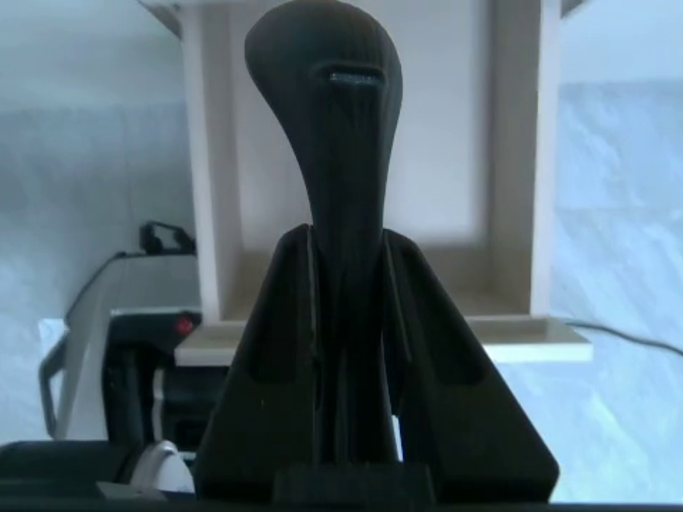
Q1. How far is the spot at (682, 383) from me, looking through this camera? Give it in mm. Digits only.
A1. 1092

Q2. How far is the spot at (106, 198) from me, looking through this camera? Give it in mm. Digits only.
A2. 893

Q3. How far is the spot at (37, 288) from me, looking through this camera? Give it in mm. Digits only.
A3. 955

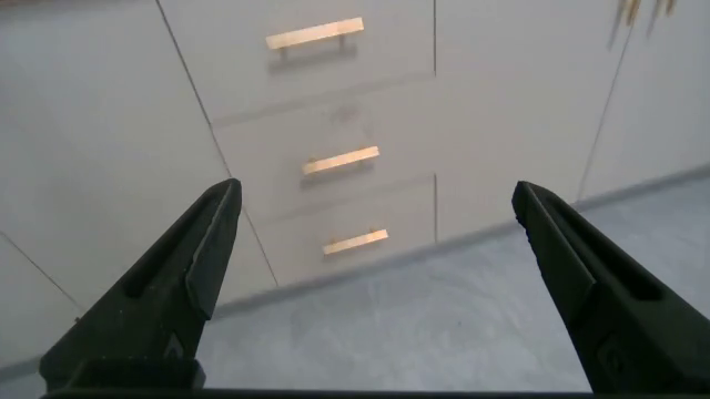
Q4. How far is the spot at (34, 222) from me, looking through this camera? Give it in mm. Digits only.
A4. 589

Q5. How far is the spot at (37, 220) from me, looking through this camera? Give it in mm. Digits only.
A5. 587

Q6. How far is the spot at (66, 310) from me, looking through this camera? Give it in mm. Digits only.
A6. 733

